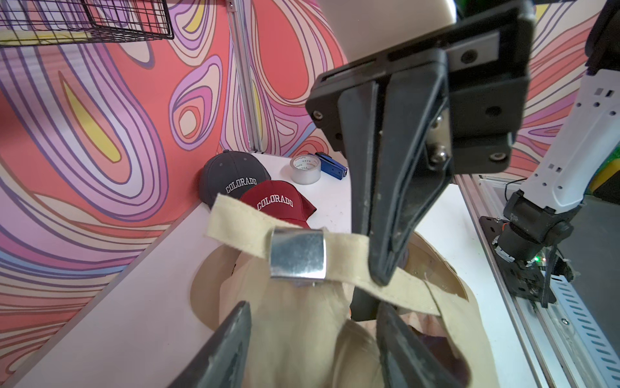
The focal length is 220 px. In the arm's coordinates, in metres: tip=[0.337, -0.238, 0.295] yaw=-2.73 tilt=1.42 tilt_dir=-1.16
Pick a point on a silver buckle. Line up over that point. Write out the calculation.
Silver buckle: at (298, 253)
Spot straight below the gripper: (311, 313)
Offset right in the image ≈ -0.004 m
Offset up in the image ≈ 0.007 m
Image right, in the arm's axes = (cos(yaw), sin(yaw)) = (cos(-2.73), sin(-2.73)) = (-0.916, -0.400)
Image up, in the arm's axes = (-sin(yaw), cos(yaw)) = (0.400, -0.916)
Move = offset right * image right + offset up * image up = -0.004 * (-0.916, -0.400) + 0.007 * (0.400, -0.916) = (0.006, -0.005) m
New position = tip + move = (0.337, -0.238) + (0.006, -0.005) = (0.343, -0.243) m
Length of the move = sqrt(0.006^2 + (-0.005)^2) = 0.008 m
Lined up before moving (within 0.02 m)? 0.008 < 0.02, so yes
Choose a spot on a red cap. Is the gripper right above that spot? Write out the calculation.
Red cap: at (274, 197)
Spot straight below the gripper: (311, 313)
Offset right in the image ≈ -0.077 m
Offset up in the image ≈ 0.325 m
Image right, in the arm's axes = (cos(yaw), sin(yaw)) = (cos(-2.73), sin(-2.73)) = (-0.916, -0.400)
Image up, in the arm's axes = (-sin(yaw), cos(yaw)) = (0.400, -0.916)
Move = offset right * image right + offset up * image up = -0.077 * (-0.916, -0.400) + 0.325 * (0.400, -0.916) = (0.201, -0.267) m
New position = tip + move = (0.337, -0.238) + (0.201, -0.267) = (0.538, -0.505) m
Length of the move = sqrt(0.201^2 + (-0.267)^2) = 0.334 m
Lined up (within 0.02 m)? 0.334 >= 0.02, so no
